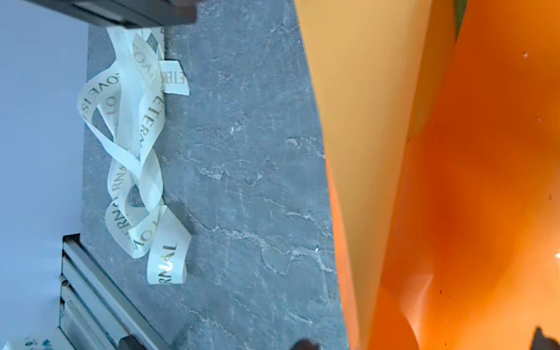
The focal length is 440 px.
Input: Depth of the cream printed ribbon located at (135, 142) from the viewer? Reply in plain English.
Output: Looks like 0.449 metres.
Input: Depth of the spot at (306, 143) from the viewer? Reply in plain English.
Output: Looks like 0.270 metres.
Input: Depth of the spot at (530, 277) from the viewer? Reply in plain English.
Output: Looks like 0.154 metres.
Input: Depth of the spot at (278, 222) from the viewer? Reply in plain English.
Output: Looks like 0.299 metres.
Input: Depth of the spot at (45, 71) from the viewer? Reply in plain English.
Output: Looks like 0.591 metres.
Input: Depth of the spot at (77, 239) from the viewer? Reply in plain English.
Output: Looks like 0.679 metres.
Input: Is the spot at (258, 51) farther from the camera than the spot at (149, 91), or is it the other way around? Reply in plain English.
Output: That would be the spot at (149, 91).
